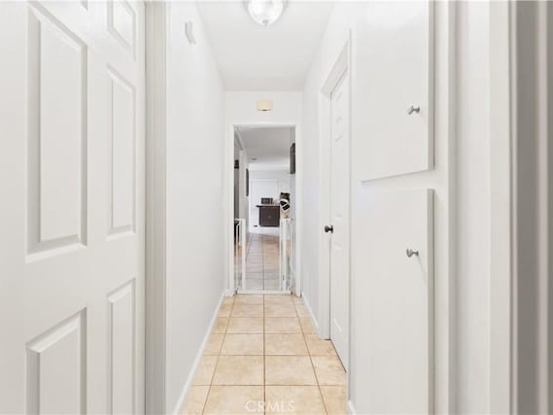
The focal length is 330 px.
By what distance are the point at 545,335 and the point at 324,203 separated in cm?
201

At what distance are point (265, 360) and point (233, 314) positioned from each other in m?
0.99

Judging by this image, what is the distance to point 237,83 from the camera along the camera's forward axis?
350cm

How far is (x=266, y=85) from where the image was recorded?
140 inches

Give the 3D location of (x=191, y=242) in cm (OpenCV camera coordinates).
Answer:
(-51, 21, 196)

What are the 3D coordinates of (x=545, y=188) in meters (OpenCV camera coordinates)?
(0.50, -0.04, 0.63)

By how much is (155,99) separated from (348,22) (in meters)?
1.13

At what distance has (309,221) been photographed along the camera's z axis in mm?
3187

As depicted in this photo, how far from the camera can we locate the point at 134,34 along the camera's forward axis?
1.25 metres

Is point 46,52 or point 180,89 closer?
point 46,52

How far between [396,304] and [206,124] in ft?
6.48

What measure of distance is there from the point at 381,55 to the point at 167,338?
1.46m

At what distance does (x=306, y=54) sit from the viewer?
2.88 meters

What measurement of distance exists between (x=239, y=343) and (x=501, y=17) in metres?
2.43

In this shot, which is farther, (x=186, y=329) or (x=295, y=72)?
(x=295, y=72)

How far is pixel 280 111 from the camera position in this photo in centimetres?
374

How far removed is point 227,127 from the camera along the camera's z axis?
3.72 metres

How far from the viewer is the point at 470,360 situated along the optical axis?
31.3 inches

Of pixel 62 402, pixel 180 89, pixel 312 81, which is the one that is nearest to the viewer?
pixel 62 402

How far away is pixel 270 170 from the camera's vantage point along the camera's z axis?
13.8 meters

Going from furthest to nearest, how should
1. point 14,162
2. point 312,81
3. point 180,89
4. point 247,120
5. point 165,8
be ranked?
point 247,120, point 312,81, point 180,89, point 165,8, point 14,162

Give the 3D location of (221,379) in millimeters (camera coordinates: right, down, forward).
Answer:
(-339, 1049, 1993)

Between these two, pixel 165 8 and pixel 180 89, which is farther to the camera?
pixel 180 89
